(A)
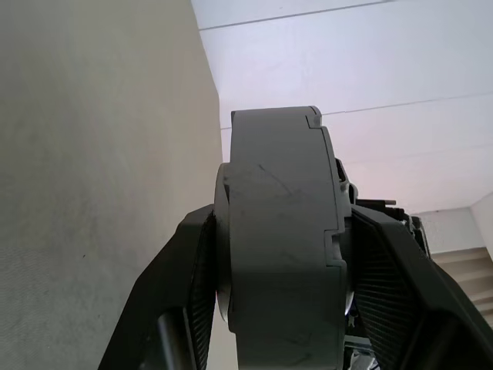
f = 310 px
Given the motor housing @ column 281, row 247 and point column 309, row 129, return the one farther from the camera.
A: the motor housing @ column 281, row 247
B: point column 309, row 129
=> B
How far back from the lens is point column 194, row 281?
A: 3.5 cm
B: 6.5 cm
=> B
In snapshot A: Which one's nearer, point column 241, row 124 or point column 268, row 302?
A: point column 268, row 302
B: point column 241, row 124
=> A
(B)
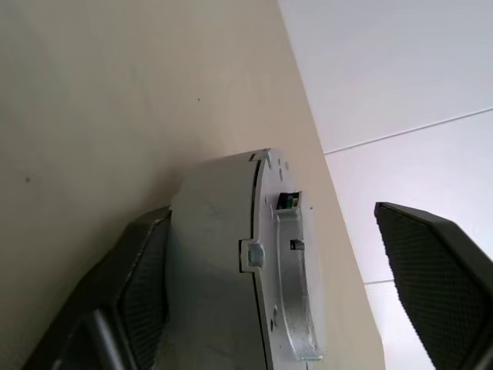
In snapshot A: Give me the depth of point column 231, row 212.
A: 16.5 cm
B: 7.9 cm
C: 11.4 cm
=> B
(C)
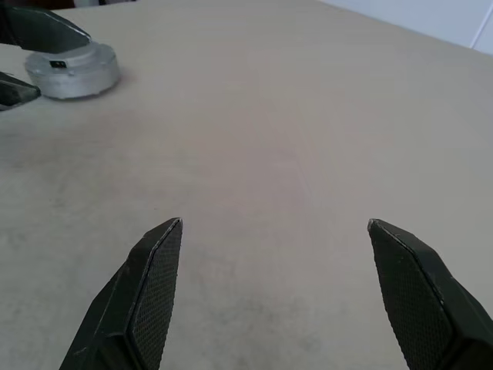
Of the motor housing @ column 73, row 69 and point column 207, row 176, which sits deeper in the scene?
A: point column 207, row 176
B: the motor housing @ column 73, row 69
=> B
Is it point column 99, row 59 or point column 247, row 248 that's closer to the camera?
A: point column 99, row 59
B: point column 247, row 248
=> B
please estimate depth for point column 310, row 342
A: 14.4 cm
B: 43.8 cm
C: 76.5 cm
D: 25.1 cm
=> A
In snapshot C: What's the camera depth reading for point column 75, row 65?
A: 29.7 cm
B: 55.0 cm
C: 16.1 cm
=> A
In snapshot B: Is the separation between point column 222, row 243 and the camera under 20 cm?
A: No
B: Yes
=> B
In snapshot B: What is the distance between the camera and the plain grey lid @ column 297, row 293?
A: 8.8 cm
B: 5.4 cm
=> A
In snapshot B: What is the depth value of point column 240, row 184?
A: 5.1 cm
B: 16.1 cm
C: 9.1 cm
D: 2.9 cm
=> C
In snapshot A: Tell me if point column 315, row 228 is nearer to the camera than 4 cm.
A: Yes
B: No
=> B
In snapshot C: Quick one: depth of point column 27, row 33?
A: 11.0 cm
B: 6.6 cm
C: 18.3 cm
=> C
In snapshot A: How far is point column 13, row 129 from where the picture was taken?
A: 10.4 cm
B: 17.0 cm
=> A
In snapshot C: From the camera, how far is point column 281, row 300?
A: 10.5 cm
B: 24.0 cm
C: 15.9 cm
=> C
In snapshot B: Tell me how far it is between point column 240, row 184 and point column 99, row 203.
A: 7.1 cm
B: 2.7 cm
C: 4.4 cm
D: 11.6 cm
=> C
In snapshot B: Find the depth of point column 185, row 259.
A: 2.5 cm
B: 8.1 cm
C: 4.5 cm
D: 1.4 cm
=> B
